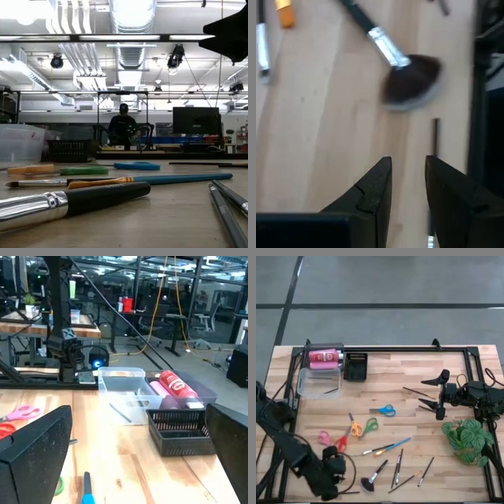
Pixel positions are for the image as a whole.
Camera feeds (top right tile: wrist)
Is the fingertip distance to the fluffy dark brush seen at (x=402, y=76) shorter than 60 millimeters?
No.
